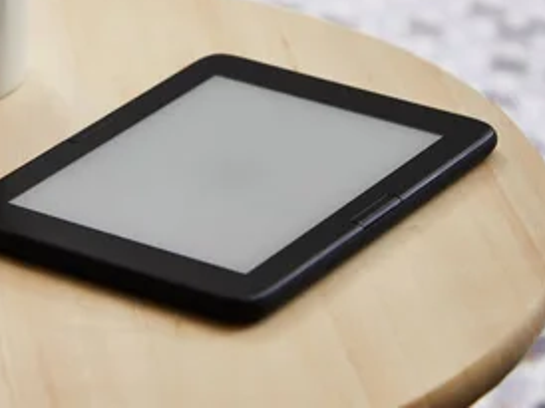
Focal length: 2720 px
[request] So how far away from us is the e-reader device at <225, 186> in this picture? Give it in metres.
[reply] 0.876 metres
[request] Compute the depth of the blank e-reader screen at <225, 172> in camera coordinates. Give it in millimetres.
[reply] 885 millimetres
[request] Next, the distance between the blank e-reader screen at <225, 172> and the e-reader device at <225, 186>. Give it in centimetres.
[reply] 1.0 centimetres
